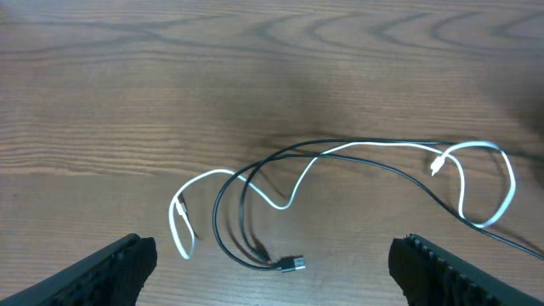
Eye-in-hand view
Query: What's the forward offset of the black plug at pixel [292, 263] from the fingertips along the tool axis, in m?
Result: Approximately 0.179m.
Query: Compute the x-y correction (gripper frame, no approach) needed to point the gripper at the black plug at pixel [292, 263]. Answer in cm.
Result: Move 2.4cm right and 20.5cm down.
